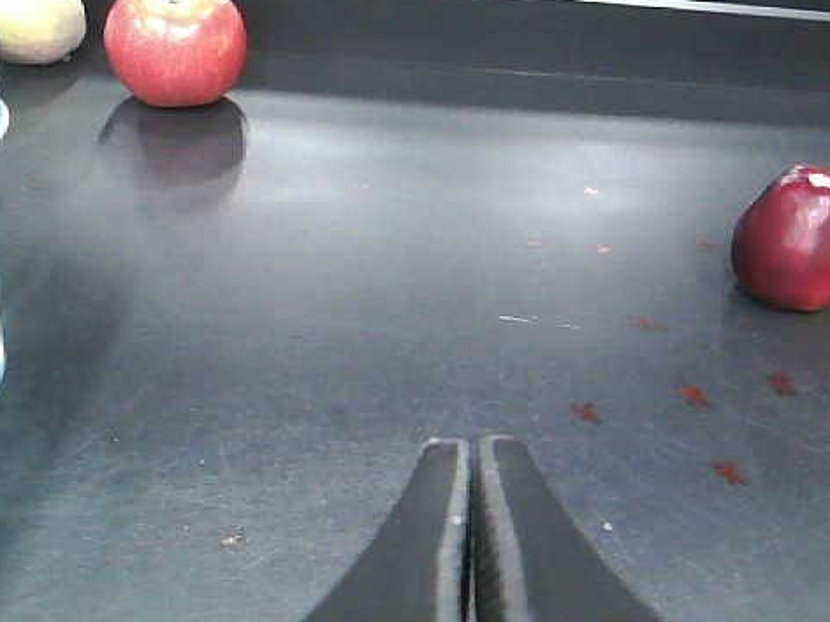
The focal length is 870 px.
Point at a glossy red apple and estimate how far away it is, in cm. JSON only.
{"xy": [176, 41], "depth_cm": 63.3}
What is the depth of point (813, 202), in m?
0.51
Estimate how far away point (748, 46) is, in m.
0.82
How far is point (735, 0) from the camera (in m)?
0.91
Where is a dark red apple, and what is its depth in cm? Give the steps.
Pixel: (800, 236)
Endpoints: (800, 166), (800, 310)
Size in pixels = 310 − 166 = 144 px
Physical size ≈ 8.8 cm
Distance = focal length × physical size / size in pixels = 870 × 8.8 / 144 = 53.2 cm
